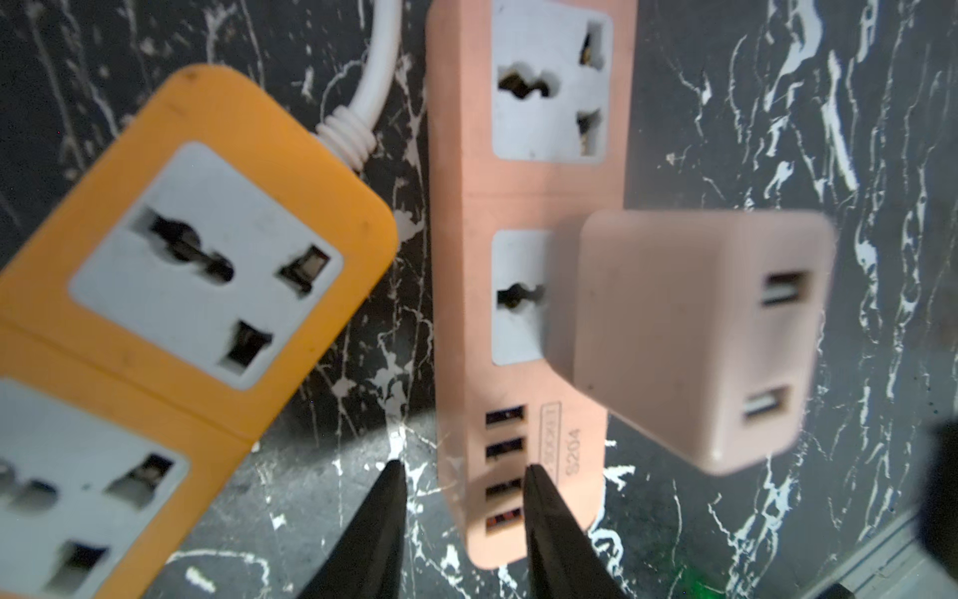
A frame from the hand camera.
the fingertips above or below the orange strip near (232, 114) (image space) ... below
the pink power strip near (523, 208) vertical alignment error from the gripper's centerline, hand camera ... up: 0.07 m
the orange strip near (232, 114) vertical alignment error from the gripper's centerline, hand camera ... up: 0.09 m
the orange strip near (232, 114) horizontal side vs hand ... left
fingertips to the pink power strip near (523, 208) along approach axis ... 0.02 m
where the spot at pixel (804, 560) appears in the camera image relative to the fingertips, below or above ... below
